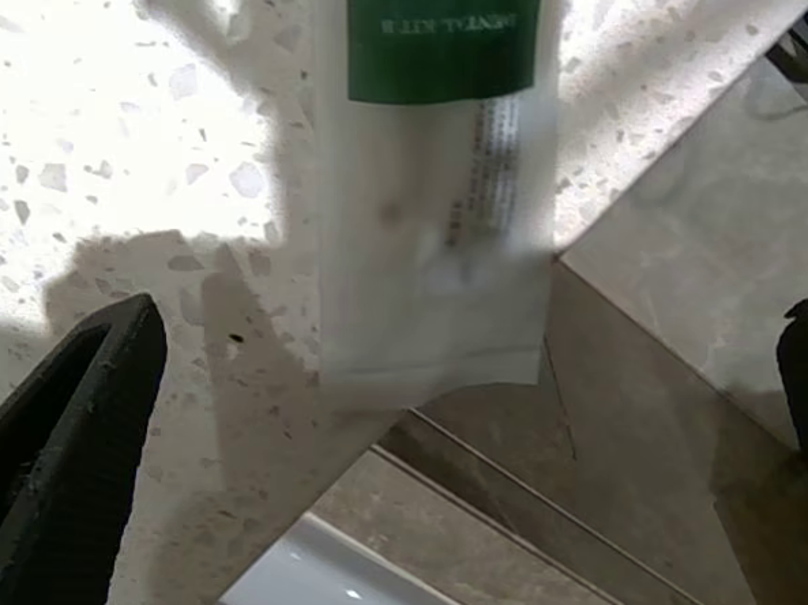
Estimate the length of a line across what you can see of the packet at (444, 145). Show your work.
True size: about 3.7 cm
Edges: (322, 145), (556, 145)
Size in the image = 556 - 322 = 234 px
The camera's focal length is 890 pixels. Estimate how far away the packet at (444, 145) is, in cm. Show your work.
Depth = focal length * true size / size in the image = 890 * 3.7 / 234 = 14.1 cm
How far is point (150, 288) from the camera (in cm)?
15.4
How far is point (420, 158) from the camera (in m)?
0.13
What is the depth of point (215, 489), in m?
0.18
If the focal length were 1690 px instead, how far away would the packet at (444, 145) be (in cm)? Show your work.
Depth = focal length * true size / size in the image = 1690 * 3.7 / 234 = 26.7 cm
